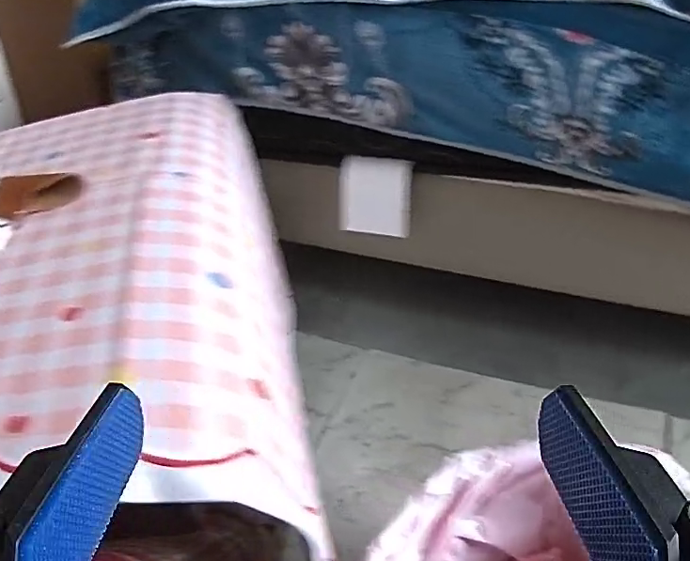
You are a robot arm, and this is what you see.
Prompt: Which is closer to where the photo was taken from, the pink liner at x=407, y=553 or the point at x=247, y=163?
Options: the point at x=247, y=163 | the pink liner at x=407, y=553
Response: the pink liner at x=407, y=553

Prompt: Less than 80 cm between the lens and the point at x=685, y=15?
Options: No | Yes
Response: Yes

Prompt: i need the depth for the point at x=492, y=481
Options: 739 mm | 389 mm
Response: 389 mm

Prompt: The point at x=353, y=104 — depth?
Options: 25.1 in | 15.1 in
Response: 25.1 in

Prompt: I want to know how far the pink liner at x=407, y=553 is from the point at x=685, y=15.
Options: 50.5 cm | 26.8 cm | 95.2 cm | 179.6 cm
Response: 50.5 cm

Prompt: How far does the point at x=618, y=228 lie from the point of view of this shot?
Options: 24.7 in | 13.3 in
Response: 24.7 in

